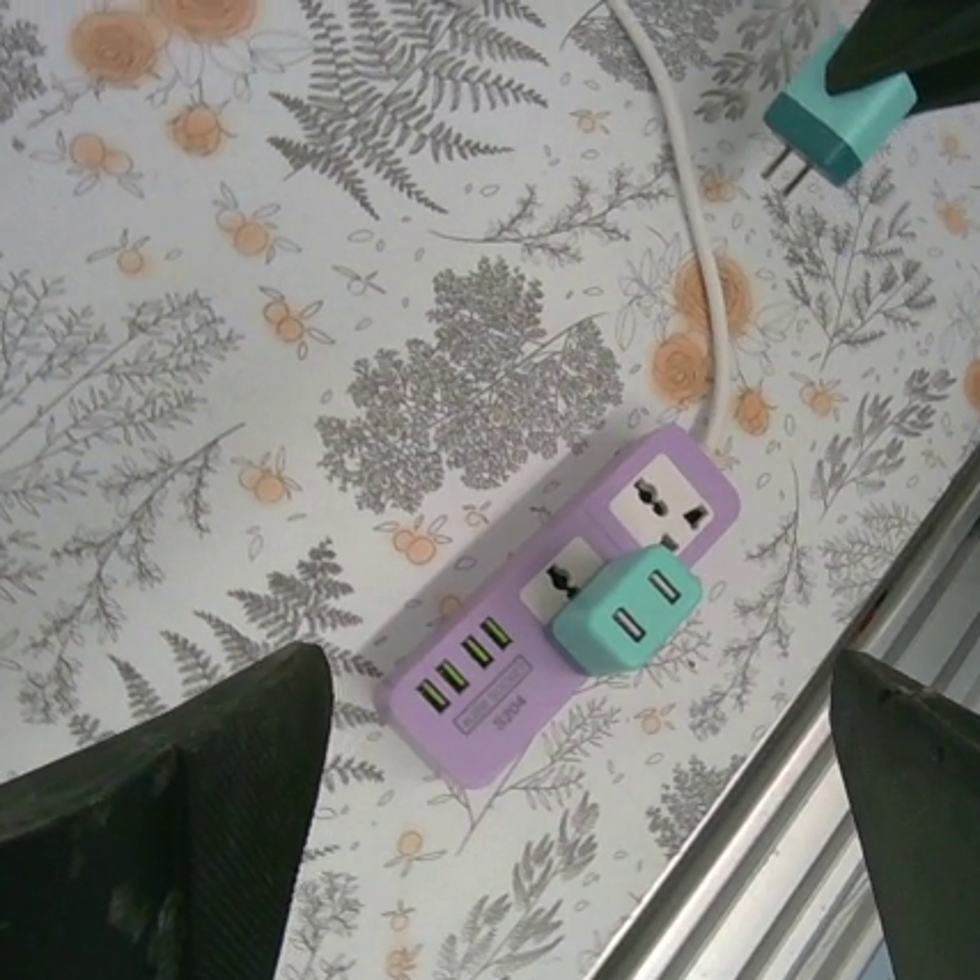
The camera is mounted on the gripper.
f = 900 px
Question: Estimate the camera's range to the purple power strip @ <510, 666>. In inches, please. No need to be exact.
Answer: 13 inches.

Question: What distance separates the floral table cover @ <120, 345> from the camera, in inches? No need to be exact.
Answer: 12 inches.

Question: Where is the floral table cover @ <120, 345> left-right relative to the gripper fingers, and how far, in inches? No need to be exact.
Answer: Left 6 inches.

